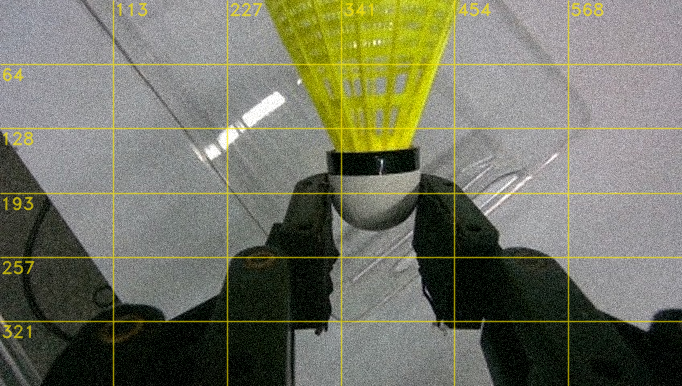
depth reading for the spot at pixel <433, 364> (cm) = 22.7
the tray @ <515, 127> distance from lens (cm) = 24.4
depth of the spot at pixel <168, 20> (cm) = 23.5
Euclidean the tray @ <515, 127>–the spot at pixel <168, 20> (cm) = 25.0
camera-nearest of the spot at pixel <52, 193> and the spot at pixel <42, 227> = spot at pixel <52, 193>
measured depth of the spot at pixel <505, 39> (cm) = 24.9
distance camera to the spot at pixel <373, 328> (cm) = 22.6
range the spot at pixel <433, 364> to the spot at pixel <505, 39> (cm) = 23.0
